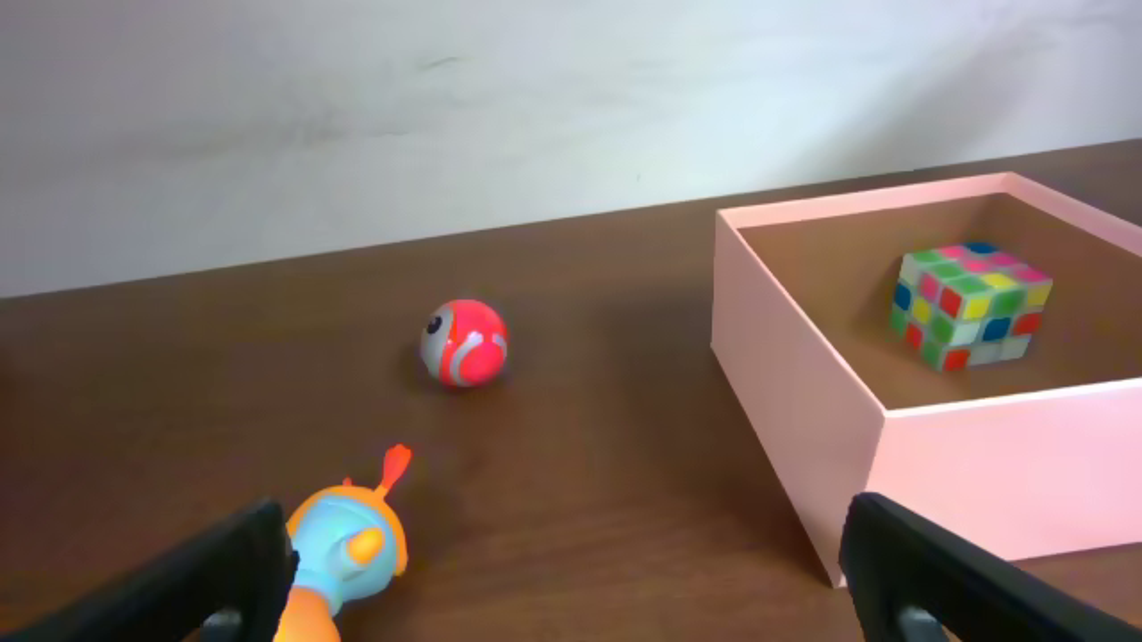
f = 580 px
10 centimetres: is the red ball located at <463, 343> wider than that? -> No
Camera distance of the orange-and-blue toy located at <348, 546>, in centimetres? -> 25 centimetres.
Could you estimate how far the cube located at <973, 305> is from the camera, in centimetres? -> 33 centimetres.
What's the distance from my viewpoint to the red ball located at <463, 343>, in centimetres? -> Looks like 38 centimetres.
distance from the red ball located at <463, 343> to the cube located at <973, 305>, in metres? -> They're about 0.31 metres apart.
